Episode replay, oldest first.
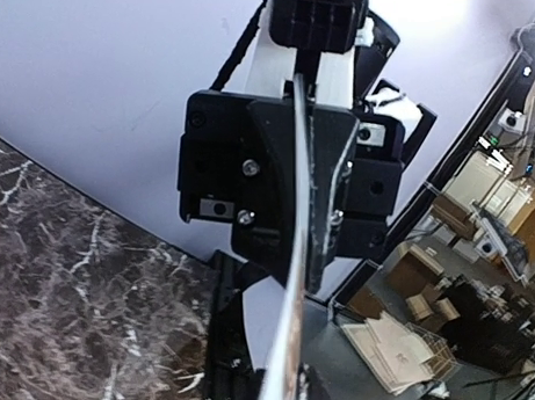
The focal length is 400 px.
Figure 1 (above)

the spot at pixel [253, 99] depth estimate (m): 0.165
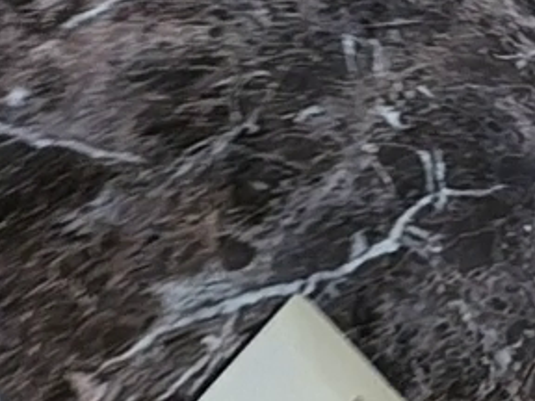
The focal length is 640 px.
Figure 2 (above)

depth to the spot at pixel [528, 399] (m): 0.295
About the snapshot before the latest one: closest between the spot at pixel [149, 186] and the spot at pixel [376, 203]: spot at pixel [376, 203]
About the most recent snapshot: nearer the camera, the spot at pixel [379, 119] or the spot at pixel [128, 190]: spot at pixel [128, 190]
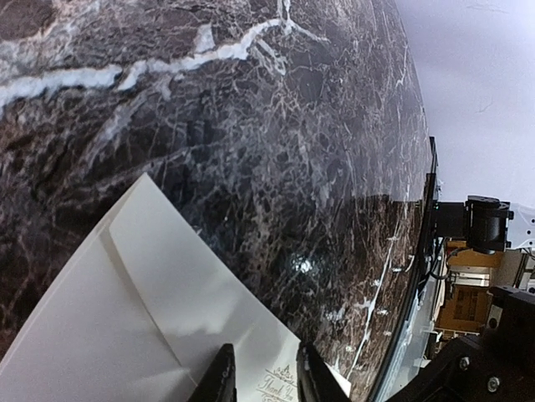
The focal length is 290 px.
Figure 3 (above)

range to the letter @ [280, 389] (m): 0.115
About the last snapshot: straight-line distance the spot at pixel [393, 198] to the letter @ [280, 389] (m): 0.207
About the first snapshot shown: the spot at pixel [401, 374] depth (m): 0.788
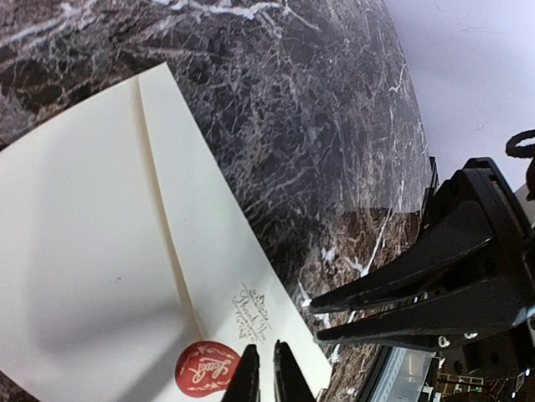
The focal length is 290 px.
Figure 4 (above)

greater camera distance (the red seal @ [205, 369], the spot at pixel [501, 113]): spot at pixel [501, 113]
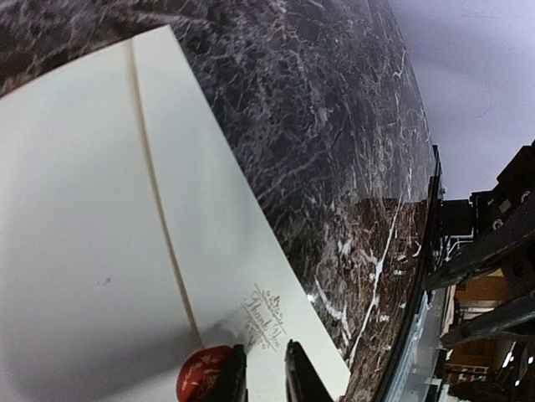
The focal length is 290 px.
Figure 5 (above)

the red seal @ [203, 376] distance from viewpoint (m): 0.082
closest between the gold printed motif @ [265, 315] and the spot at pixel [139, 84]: spot at pixel [139, 84]
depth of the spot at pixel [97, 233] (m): 0.065
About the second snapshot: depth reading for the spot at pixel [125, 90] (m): 0.279
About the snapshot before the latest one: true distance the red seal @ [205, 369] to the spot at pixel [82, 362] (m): 0.049
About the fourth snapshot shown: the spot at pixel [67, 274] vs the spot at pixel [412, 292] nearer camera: spot at pixel [67, 274]
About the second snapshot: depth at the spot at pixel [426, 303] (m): 0.294
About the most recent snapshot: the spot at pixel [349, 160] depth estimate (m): 0.180
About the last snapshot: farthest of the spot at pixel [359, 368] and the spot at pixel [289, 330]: spot at pixel [359, 368]
